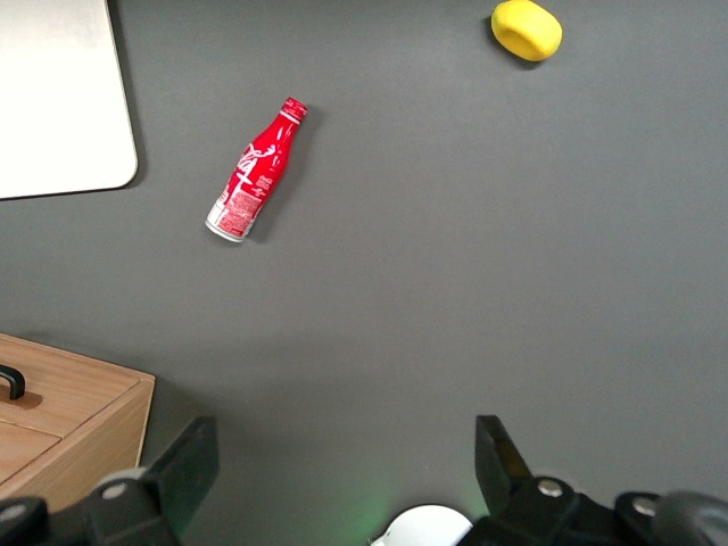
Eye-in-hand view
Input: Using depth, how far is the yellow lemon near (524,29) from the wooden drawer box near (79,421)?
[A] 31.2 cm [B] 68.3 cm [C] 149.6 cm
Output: B
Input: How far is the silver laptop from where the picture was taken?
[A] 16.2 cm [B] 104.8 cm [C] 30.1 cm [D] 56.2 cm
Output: D
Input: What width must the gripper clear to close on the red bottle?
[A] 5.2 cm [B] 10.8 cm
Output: A
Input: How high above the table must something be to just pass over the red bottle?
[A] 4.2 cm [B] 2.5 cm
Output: A
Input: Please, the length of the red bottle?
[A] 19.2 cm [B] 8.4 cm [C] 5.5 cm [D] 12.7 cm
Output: A
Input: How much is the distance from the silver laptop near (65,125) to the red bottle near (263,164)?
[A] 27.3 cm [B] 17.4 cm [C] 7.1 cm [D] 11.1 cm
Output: A
